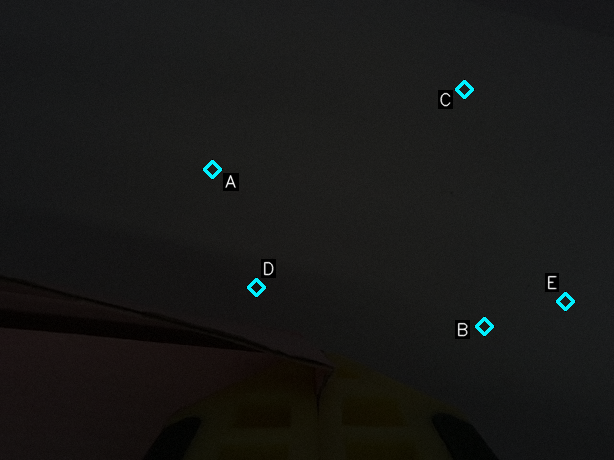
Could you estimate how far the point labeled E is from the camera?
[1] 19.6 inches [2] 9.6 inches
[2]
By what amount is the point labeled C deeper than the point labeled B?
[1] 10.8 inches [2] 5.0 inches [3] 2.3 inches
[2]
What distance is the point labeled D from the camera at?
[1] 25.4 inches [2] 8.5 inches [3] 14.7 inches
[2]
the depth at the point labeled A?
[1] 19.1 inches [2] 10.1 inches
[2]
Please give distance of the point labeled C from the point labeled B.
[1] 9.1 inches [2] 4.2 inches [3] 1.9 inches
[1]
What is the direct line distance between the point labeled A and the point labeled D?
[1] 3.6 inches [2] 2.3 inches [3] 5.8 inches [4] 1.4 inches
[1]
